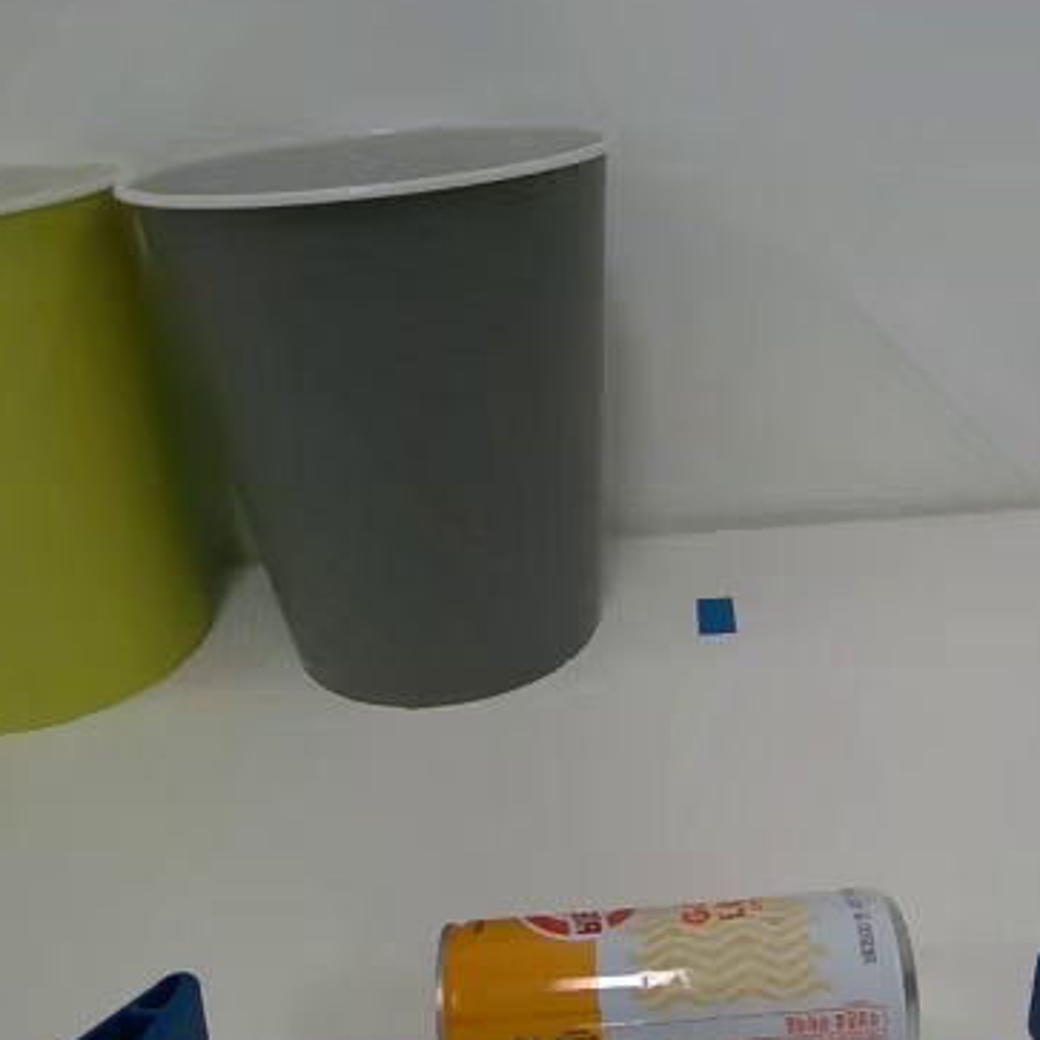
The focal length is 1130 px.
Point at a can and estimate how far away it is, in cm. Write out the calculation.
Pixel: (677, 998)
Opposite edges: (439, 1016), (914, 981)
Apparent size = sqrt((914 - 439)**2 + (1016 - 981)**2) = 476 px
True size ~ 13.1 cm
Distance from the camera = focal length * true size / apparent size = 1130 * 13.1 / 476 = 31.1 cm
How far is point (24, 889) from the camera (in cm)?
43.3
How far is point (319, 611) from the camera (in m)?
0.51
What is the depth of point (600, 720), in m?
0.51
